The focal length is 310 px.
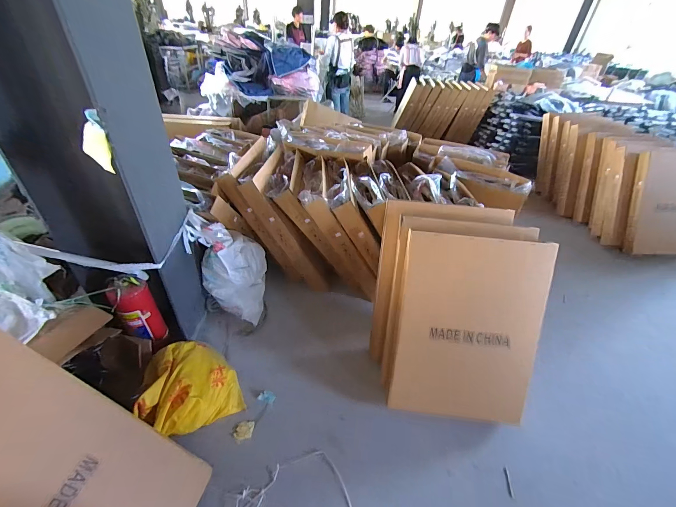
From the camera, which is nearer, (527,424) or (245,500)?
(245,500)

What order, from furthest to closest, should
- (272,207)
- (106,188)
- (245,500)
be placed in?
(272,207)
(106,188)
(245,500)

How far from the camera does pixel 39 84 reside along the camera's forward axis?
104.7 centimetres

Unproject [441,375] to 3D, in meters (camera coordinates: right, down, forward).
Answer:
(0.467, 0.553, 1.387)

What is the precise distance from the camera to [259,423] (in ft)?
4.581

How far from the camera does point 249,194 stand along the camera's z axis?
1.785m

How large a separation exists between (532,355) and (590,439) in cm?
44.2

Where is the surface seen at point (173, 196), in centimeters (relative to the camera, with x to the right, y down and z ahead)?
(-73.9, -25.4, 137.2)

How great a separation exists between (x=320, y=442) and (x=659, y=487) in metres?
1.438

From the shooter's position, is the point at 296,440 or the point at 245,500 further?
the point at 296,440

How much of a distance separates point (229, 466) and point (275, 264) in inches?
44.26

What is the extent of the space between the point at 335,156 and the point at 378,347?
123.6cm

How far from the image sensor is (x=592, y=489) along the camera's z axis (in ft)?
4.142

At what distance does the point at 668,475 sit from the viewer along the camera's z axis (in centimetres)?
129.6

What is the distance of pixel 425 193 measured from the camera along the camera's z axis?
1.854 m

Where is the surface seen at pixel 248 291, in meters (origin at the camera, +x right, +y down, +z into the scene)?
(-0.521, 0.224, 1.782)

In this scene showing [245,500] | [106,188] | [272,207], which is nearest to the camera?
[245,500]

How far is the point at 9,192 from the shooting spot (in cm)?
165.3

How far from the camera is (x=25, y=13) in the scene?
96.4cm

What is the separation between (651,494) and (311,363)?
5.144 feet

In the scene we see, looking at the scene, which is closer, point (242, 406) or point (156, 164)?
point (156, 164)

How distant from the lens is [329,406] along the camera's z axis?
4.949 feet

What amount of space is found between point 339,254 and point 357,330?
464 mm
